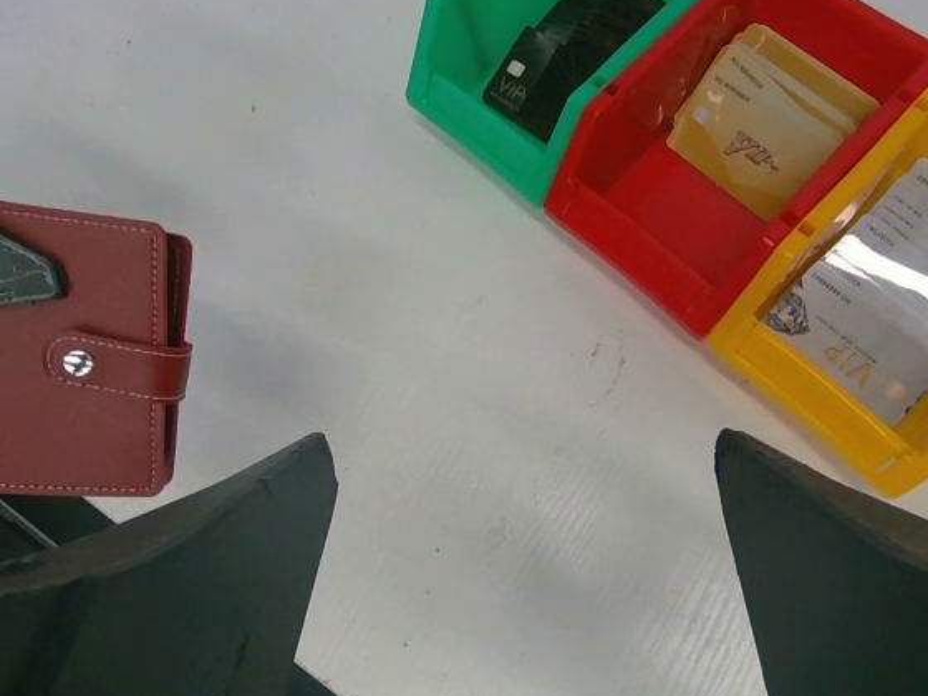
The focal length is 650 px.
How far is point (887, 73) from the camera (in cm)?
33.6
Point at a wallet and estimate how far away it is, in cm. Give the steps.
Position in the image: (93, 285)
Edges: (96, 216), (96, 494)
Size in the image = 494 − 216 = 278 px
Actual size ≈ 10.0 cm
Distance from the camera = focal length × actual size / size in the image = 650 × 10.0 / 278 = 23.4 cm
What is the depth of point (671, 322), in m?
0.38
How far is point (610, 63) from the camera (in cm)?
33.6
